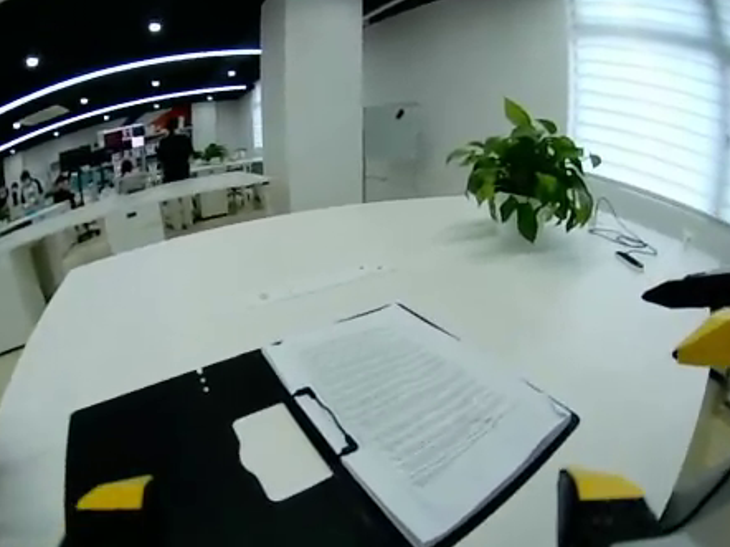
How far from the camera would you say point [151, 265] is? [cm]
73.6
Report the depth value at point [172, 526]. [cm]
18.4
I'm trying to tell which is farther from the camera, point [317, 205] or point [152, 98].
point [152, 98]
Which is further into the scene, point [431, 98] or point [577, 458]?
point [431, 98]
From point [151, 265], how far is point [172, 526]? [cm]
70.2
